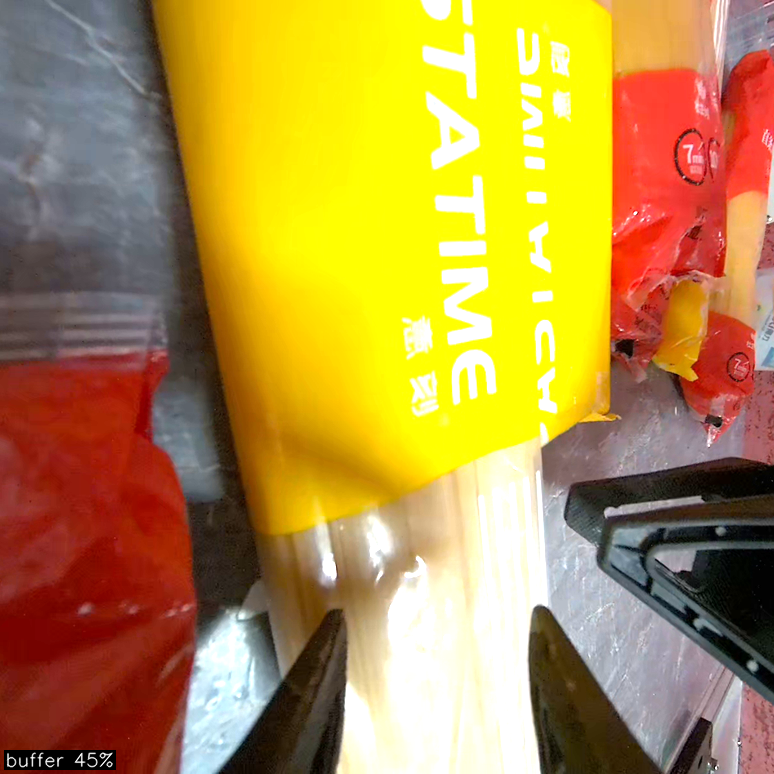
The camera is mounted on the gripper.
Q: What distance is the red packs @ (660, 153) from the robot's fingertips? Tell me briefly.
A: The gap between the jaw tips and the red packs @ (660, 153) is about 18.0 cm.
